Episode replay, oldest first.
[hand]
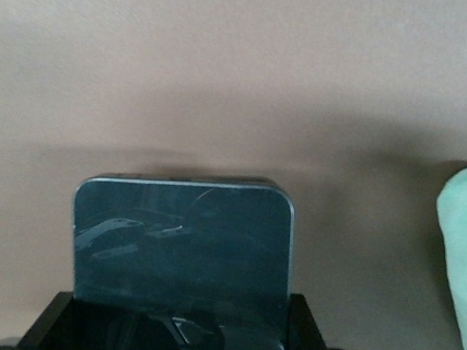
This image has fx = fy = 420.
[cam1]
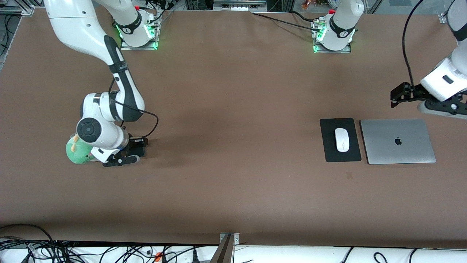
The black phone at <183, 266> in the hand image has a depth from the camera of 14.1 cm.
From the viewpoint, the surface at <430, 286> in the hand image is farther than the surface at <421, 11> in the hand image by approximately 4.0 cm.
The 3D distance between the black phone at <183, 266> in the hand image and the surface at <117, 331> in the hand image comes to 3.3 cm.
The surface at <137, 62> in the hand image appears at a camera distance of 17.9 cm.
